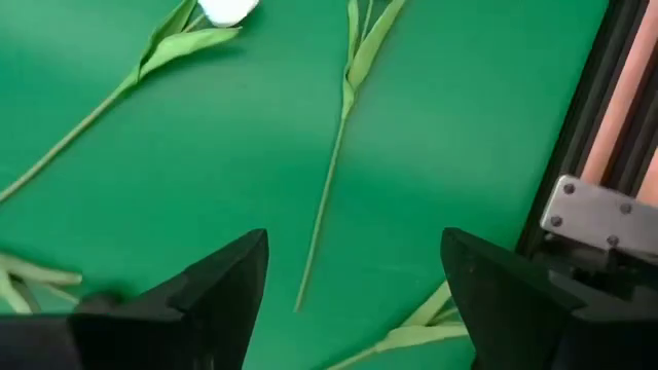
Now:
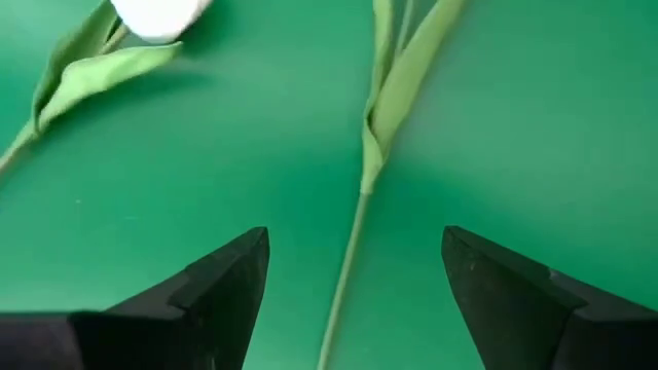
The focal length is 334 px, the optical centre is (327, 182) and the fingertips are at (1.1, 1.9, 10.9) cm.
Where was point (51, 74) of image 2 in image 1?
[151, 43]
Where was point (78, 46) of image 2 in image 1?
[168, 25]
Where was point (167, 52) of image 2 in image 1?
[232, 32]
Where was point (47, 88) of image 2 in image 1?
[148, 52]
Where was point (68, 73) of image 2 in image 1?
[167, 42]
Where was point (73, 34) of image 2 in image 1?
[168, 17]
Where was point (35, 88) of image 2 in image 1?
[141, 51]
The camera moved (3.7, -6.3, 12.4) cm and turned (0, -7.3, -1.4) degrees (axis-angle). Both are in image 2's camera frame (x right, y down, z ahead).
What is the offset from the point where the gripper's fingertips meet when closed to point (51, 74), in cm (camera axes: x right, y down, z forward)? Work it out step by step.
Same point in image 1: (151, 43)
Lens distortion: small
Without the rotation = (151, 43) rotated by (0, 7.3, 1.4) degrees = (205, 47)
Shift in x = 205 - 51 = 154 px
Pixels from centre = 205 - 327 = -122 px
Depth = (focal length * move right - pixels from centre * move ahead) / shift = (334 * 3.7 - (-122) * 12.4) / 154 = (1235.8 - (-1512.8)) / 154 = 2748.6 / 154 = 17.8 cm
Right of the camera: about -14.9 cm
Down from the camera: about -5.8 cm
Offset = (right, down, depth) - fingertips = (-14.9, -5.8, 17.8) - (1.1, 1.9, 10.9) = (-16.0, -7.7, 6.9) cm
Between the fingers? no
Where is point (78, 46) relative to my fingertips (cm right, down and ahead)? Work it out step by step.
Same point in image 1: (168, 25)
Lens distortion: small
Without the rotation = (168, 25) rotated by (0, 7.3, 1.4) degrees = (221, 30)
Shift in x = 221 - 78 = 143 px
Pixels from centre = 221 - 327 = -106 px
Depth = (focal length * move right - pixels from centre * move ahead) / shift = (334 * 3.7 - (-106) * 12.4) / 143 = (1235.8 - (-1314.4)) / 143 = 2550.2 / 143 = 17.8 cm
Right of the camera = (x - centre x) * depth / focal length = (78 - 327) * 17.8 / 334 = -13.3 cm
Down from the camera = (y - centre y) * depth / focal length = (46 - 182) * 17.8 / 334 = -7.2 cm
Offset = (right, down, depth) - fingertips = (-13.3, -7.2, 17.8) - (1.1, 1.9, 10.9) = (-14.4, -9.1, 6.9) cm
Between the fingers? no
